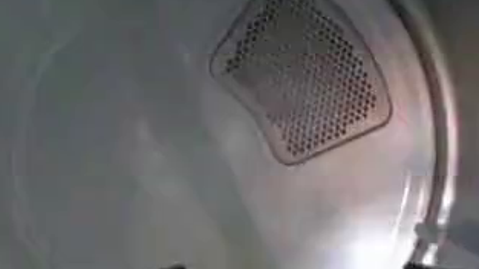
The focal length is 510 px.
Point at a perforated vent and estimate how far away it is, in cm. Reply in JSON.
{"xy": [302, 64], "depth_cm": 60.5}
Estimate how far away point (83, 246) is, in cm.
63.2
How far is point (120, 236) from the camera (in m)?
0.64
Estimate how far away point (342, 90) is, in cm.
61.0
